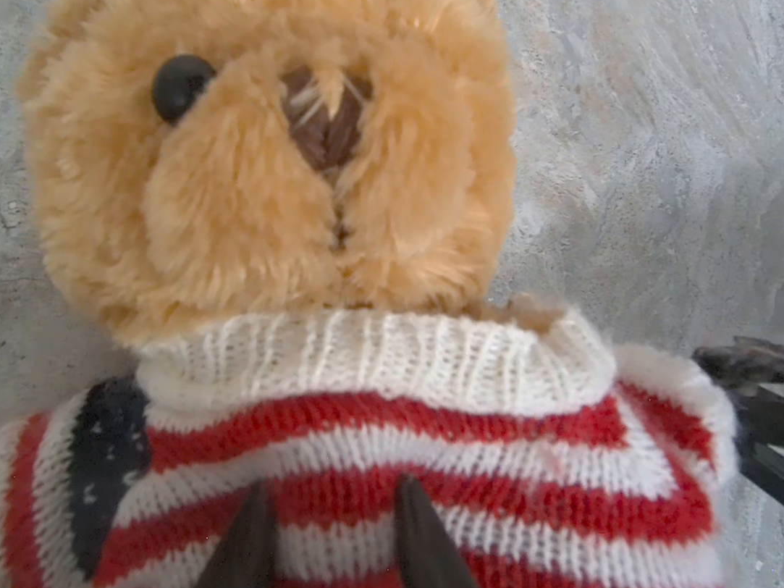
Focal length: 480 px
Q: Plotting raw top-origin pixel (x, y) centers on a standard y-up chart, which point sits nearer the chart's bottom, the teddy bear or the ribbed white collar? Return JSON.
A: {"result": "the teddy bear"}
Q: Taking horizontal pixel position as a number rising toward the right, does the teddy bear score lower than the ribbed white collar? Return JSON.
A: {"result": "yes"}
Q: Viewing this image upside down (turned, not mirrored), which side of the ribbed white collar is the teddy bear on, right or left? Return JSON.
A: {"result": "right"}
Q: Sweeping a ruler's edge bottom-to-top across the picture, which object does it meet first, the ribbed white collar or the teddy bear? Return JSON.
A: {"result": "the ribbed white collar"}
